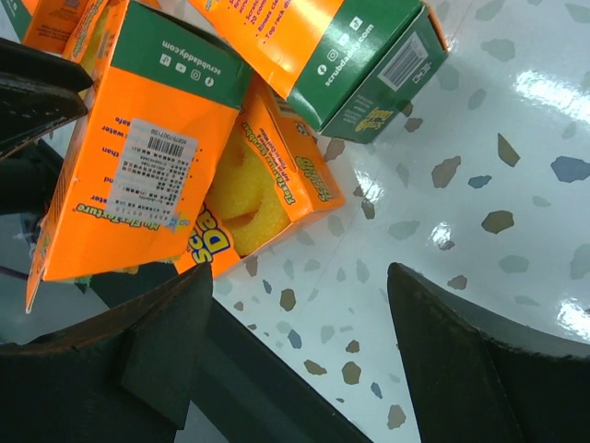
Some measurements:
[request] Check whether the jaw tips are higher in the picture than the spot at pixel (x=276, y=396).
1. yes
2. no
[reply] 1
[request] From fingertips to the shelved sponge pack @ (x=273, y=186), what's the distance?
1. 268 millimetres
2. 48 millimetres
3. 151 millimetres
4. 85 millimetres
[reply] 4
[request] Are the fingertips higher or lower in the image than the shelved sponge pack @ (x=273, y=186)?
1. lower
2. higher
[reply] 1
